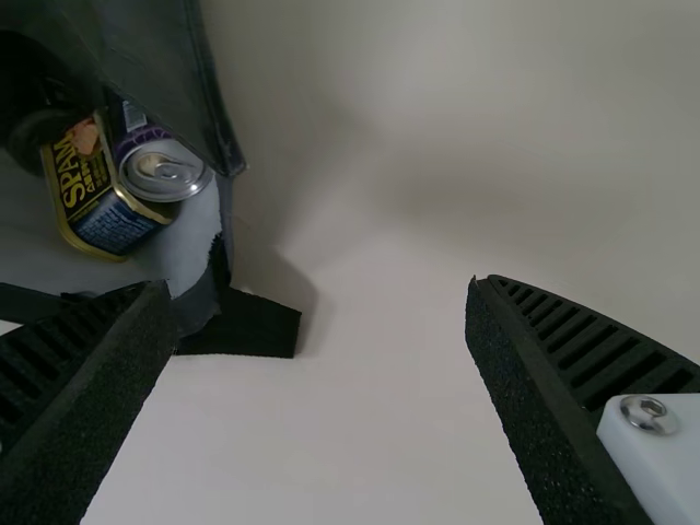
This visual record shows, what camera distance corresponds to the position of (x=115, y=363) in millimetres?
85

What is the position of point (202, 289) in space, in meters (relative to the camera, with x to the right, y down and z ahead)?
(-0.093, 0.017, 0.271)

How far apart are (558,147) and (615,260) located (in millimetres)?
63

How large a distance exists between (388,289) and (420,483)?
0.315 ft

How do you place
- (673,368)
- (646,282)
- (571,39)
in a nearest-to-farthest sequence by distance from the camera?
(673,368) < (646,282) < (571,39)

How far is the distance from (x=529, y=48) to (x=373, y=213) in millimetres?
125

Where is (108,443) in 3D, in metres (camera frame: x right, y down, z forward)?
(-0.046, 0.035, 0.081)

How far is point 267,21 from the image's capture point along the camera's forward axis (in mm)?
317

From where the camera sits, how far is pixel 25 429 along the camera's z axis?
6.5cm

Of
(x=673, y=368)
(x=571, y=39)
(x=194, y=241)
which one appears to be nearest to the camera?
(x=673, y=368)

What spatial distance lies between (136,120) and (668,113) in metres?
0.28

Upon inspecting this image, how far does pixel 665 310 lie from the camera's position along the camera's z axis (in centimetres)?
18.2

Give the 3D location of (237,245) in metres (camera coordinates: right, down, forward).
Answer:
(-0.073, -0.010, 0.277)

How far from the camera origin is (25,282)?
24.0 cm

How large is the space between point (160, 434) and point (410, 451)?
0.16 metres

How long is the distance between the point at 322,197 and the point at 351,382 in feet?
0.36

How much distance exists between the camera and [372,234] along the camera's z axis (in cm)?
24.3

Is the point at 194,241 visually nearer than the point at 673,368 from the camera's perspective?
No

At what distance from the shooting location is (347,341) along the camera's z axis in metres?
0.23

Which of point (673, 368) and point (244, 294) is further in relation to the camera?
point (244, 294)

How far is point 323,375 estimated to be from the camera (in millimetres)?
234

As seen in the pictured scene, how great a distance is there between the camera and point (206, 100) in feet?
0.65

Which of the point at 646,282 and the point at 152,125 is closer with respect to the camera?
the point at 646,282
